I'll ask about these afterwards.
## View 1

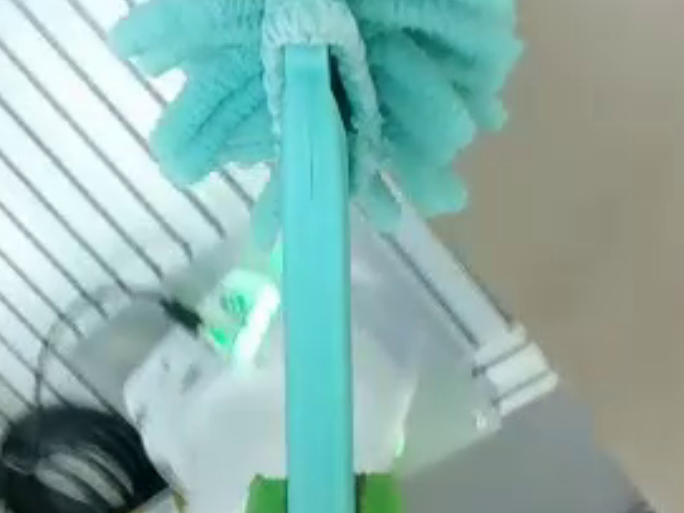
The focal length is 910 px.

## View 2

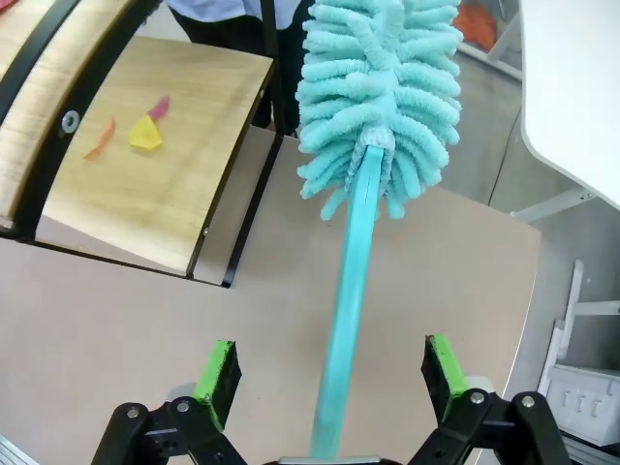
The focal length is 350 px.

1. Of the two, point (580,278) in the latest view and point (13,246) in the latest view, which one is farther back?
Point (580,278) in the latest view
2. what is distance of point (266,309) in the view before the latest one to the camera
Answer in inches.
23.0 inches
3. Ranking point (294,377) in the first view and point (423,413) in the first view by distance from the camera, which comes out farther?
Point (423,413) in the first view
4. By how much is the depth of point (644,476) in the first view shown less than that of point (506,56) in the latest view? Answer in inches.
39.2 inches
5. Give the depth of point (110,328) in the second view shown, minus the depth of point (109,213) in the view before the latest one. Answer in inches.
-8.8 inches
